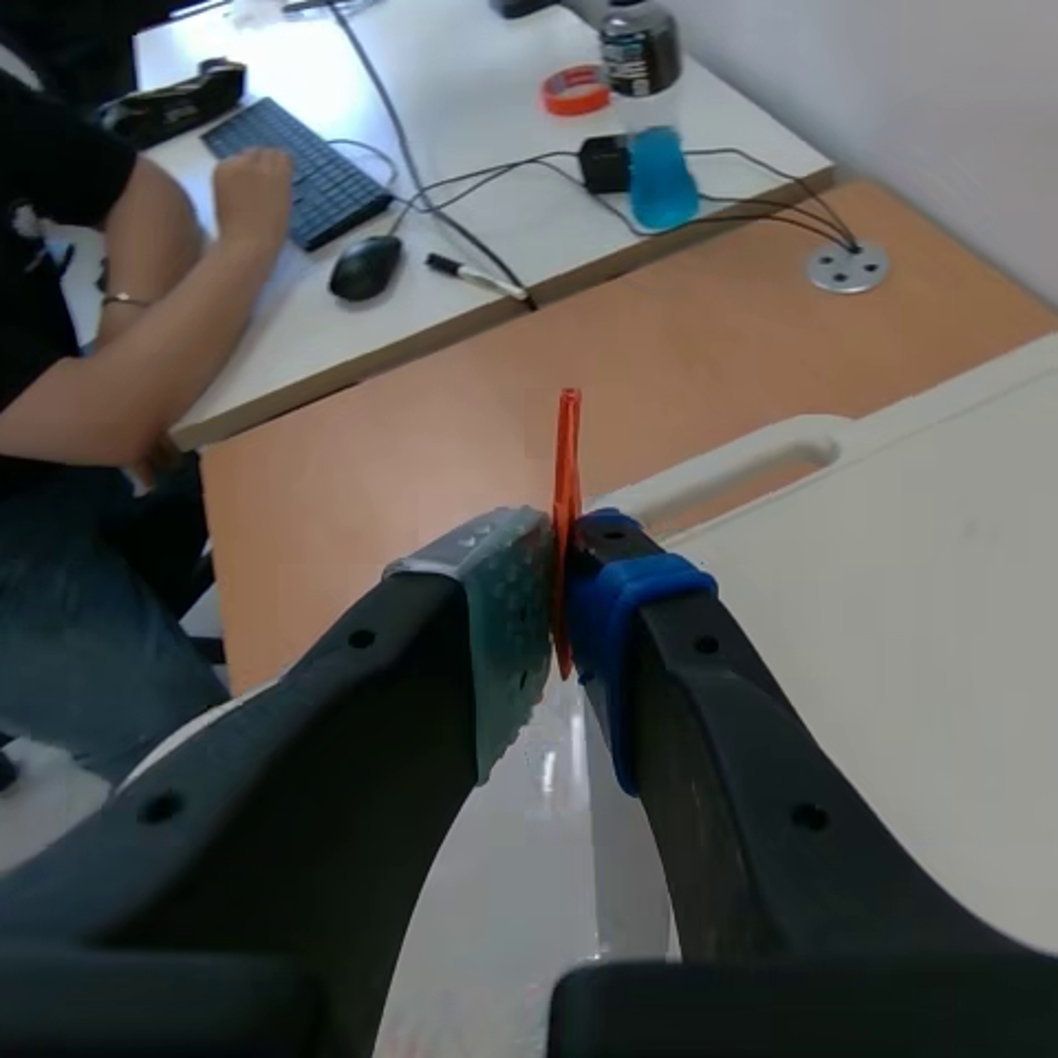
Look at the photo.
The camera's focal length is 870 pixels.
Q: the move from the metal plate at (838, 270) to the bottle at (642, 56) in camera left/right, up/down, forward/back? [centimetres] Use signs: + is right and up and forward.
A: (-17.7, +16.7, -5.2)
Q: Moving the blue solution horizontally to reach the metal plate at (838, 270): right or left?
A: right
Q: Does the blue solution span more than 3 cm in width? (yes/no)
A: yes
